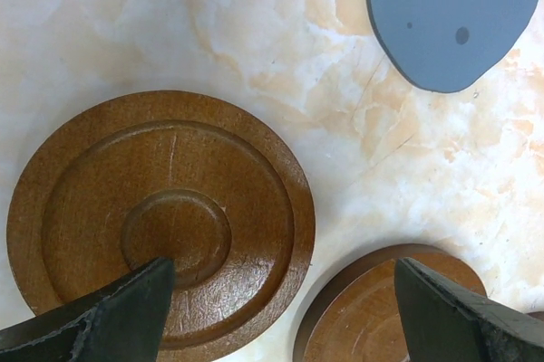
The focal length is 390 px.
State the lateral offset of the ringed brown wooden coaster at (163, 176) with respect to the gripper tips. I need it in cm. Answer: 4.1 cm to the left
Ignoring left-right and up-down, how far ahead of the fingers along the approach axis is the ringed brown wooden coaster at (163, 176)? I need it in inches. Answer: About 0.7 in
